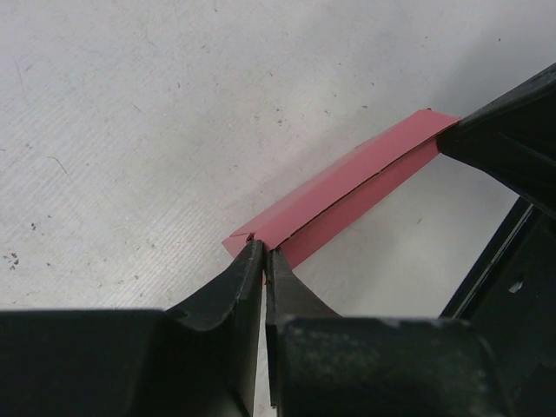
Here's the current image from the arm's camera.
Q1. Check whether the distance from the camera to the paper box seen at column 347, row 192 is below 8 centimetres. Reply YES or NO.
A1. NO

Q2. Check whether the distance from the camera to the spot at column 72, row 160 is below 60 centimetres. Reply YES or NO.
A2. YES

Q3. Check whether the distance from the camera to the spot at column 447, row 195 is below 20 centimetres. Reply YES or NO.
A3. NO

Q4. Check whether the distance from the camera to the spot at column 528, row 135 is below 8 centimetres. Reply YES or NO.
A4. NO

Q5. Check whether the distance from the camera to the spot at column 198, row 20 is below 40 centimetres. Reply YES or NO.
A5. YES

